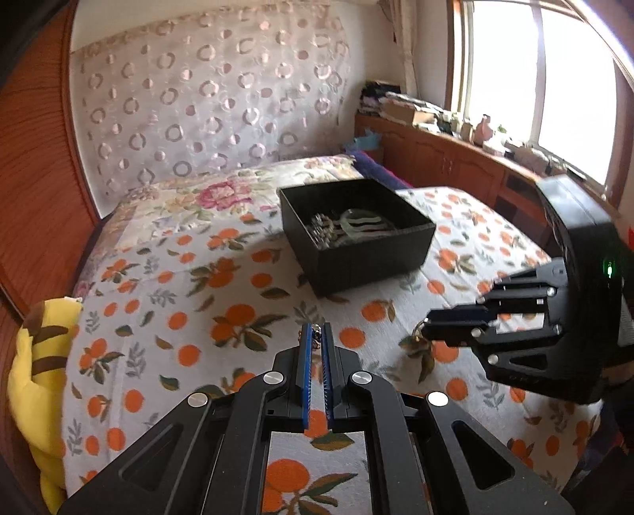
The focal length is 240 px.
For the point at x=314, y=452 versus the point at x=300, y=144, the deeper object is the point at x=300, y=144.
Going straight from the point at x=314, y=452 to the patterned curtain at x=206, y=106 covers 2.079 m.
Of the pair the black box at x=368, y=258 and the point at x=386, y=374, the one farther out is the black box at x=368, y=258.
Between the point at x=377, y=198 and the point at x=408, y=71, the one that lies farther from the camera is the point at x=408, y=71.
